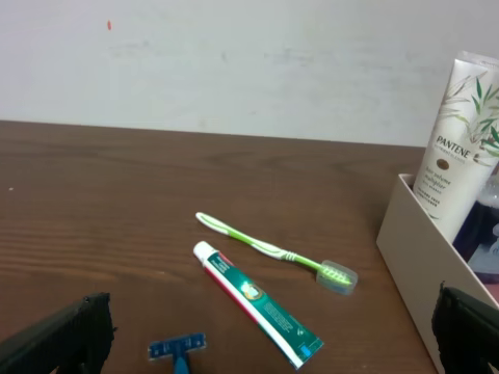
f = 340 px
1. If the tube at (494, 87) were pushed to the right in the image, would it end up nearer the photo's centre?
No
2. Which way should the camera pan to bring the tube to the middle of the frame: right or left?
Right
